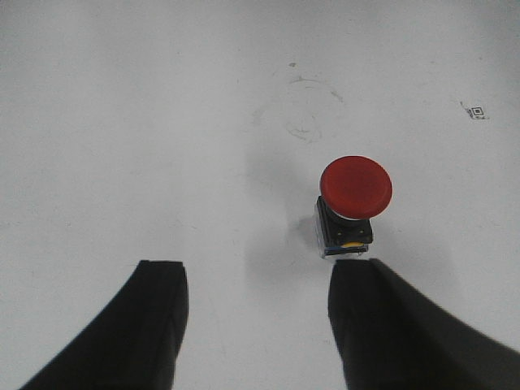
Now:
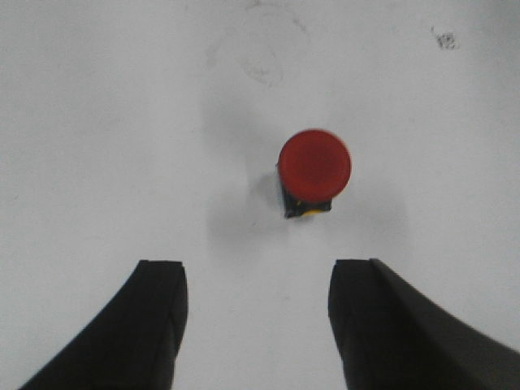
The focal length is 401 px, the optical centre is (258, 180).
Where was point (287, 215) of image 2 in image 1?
[326, 253]
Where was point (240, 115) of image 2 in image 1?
[282, 165]
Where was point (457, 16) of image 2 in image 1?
[483, 93]
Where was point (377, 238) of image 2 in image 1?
[421, 288]
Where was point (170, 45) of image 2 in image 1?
[223, 107]
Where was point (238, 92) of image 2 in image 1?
[281, 145]
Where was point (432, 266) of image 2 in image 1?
[484, 321]
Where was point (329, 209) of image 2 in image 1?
[370, 241]
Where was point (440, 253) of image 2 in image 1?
[492, 309]
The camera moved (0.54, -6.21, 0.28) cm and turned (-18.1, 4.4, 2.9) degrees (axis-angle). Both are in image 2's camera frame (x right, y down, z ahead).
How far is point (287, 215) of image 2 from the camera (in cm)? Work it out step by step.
Match in image 1: (326, 253)
Lens distortion: small
Without the rotation = (326, 253) rotated by (18.1, -4.4, -2.9) degrees = (294, 122)
Parallax in y = 122 - 215 = -93 px
Pixels from centre = 122 - 180 = -58 px
Depth = (focal length · move down - pixels from centre · move ahead) / parallax = (401 · (-6.21) - (-58) · 0.28) / (-93) = (-2490.21 - (-16.24)) / (-93) = -2473.97 / (-93) = 26.6 cm
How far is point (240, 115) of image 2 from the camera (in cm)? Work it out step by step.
Match in image 1: (282, 165)
Lens distortion: small
Without the rotation = (282, 165) rotated by (18.1, -4.4, -2.9) degrees = (247, 32)
Parallax in y = 32 - 115 = -83 px
Pixels from centre = 32 - 180 = -148 px
Depth = (focal length · move down - pixels from centre · move ahead) / parallax = (401 · (-6.21) - (-148) · 0.28) / (-83) = (-2490.21 - (-41.44)) / (-83) = -2448.77 / (-83) = 29.5 cm
